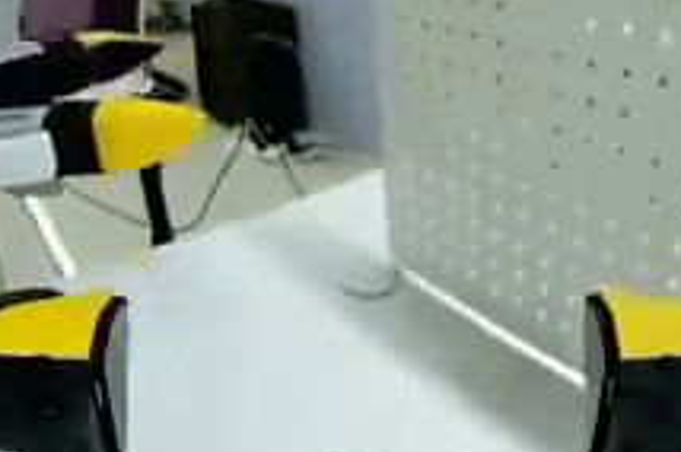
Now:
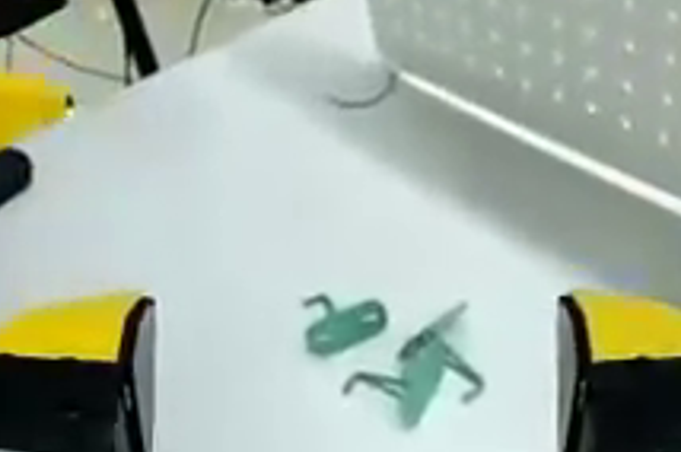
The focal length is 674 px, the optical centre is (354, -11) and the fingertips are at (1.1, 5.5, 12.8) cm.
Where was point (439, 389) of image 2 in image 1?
out of view
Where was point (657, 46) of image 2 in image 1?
[631, 259]
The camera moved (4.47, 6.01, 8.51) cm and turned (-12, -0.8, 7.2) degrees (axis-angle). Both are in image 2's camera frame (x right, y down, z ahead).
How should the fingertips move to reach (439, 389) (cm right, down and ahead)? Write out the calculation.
Match in image 1: out of view, so can't triangulate
Estimated depth ≈ 27.8 cm
Right of the camera ≈ 4.0 cm
Down from the camera ≈ 19.1 cm
From the fingertips = (right, down, depth) - fingertips = (4.0, 19.1, 27.8) - (1.1, 5.5, 12.8) = (2.9, 13.6, 15.0) cm
Between the fingers? no
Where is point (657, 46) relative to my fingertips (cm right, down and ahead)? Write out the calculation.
Match in image 1: (631, 259)
Lens distortion: too large to triangulate
Estimated depth ≈ 32.6 cm
Right of the camera ≈ 15.8 cm
Down from the camera ≈ 3.0 cm
From the fingertips = (right, down, depth) - fingertips = (15.8, 3.0, 32.6) - (1.1, 5.5, 12.8) = (14.7, -2.5, 19.8) cm
Between the fingers? no
